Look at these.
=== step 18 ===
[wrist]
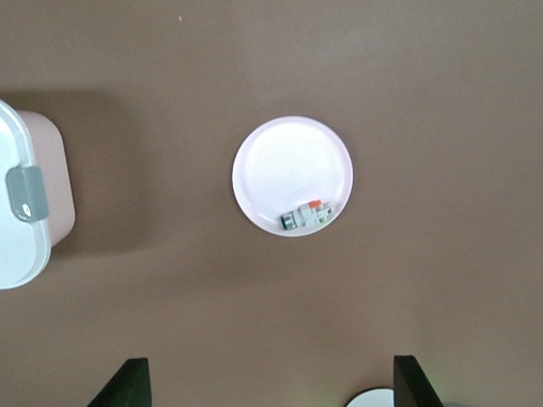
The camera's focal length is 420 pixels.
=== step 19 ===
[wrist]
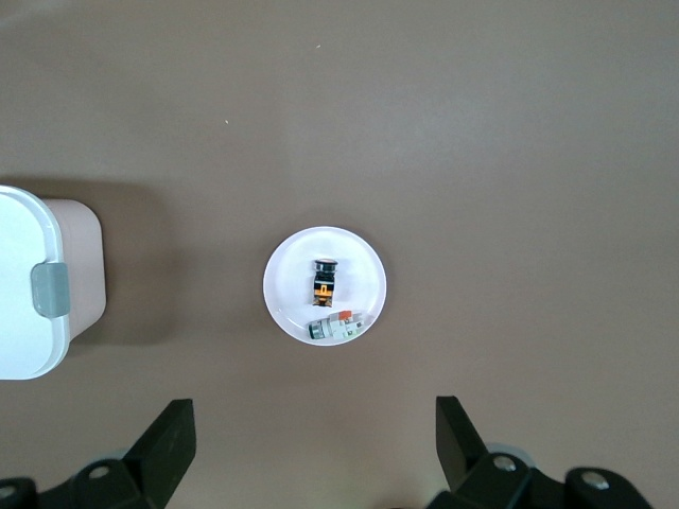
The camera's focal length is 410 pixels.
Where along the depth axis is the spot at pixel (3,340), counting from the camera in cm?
About 49.3cm
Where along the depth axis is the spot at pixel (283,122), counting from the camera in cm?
About 58.9cm
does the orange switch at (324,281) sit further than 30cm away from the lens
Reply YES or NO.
YES
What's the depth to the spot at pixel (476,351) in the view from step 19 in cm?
About 64.6cm
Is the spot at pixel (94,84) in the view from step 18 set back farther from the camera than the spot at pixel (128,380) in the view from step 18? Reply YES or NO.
YES
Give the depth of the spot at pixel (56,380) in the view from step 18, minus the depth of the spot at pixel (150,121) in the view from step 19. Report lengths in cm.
14.2cm
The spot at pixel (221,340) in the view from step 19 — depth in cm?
About 65.1cm
